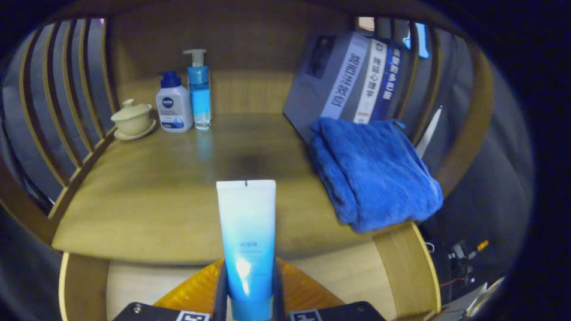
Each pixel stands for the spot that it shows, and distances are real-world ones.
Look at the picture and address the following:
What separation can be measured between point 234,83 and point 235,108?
0.07 metres

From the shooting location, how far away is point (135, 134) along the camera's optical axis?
0.29 meters

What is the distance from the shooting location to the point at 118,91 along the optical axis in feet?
0.94

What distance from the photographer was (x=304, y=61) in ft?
1.22

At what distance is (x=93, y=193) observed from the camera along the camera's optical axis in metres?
0.17

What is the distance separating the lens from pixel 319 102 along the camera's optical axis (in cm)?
31.9

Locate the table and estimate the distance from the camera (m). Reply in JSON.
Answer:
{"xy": [163, 193], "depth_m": 0.205}

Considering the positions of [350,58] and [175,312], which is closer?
[175,312]

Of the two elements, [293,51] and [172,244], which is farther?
[293,51]

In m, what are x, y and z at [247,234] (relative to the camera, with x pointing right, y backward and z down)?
(-0.021, -0.101, 0.047)

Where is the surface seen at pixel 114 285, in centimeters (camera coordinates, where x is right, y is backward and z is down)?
(-26.6, -15.3, 22.0)

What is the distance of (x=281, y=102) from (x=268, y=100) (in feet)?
0.11

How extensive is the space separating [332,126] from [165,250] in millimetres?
266

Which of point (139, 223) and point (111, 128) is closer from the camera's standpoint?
point (139, 223)

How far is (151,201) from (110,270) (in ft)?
0.64

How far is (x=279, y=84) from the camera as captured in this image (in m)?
0.42

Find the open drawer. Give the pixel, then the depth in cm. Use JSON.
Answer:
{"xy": [134, 283], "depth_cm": 17.5}

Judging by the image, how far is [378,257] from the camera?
0.29 m

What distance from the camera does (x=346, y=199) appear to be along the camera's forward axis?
20.3cm
